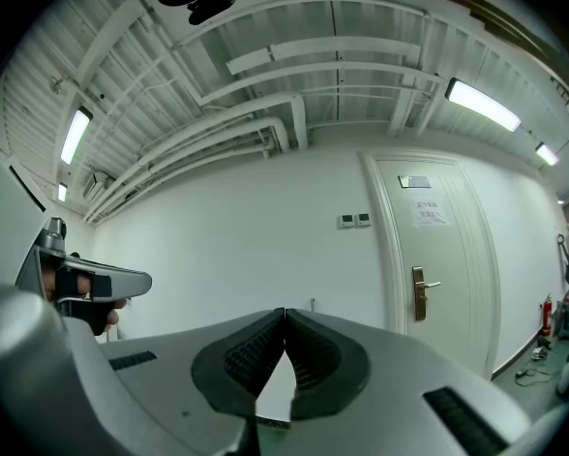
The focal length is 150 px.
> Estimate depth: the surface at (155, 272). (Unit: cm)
Roughly 124.8 centimeters from the viewpoint.
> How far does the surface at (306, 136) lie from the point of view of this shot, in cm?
119.4 centimeters or so.
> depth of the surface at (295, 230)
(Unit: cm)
The depth is 105.6 centimeters.
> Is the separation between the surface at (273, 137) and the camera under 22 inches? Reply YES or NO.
NO
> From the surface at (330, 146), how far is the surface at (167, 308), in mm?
I'd say 2206 millimeters.
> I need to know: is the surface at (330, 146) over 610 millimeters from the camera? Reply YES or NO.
YES
